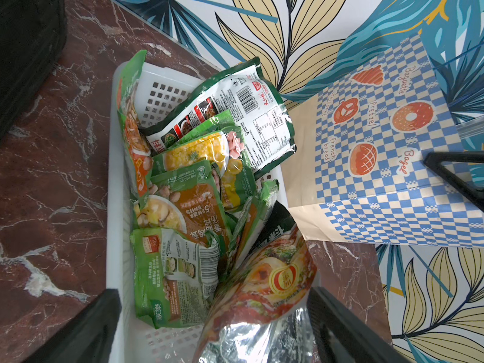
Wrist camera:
Suppose someone pokes the bag seen at x=364, y=192 so it slides right in the picture; does it go away from the centre or toward the centre of the frame?
=> Away from the centre
Suppose you trimmed away the right half of the picture. Would most of the white basket seen at x=142, y=344 remain?
=> Yes
If this photo were printed on thin paper and viewed from the printed side, on which side would the white basket seen at x=142, y=344 be: left or right?
=> Left
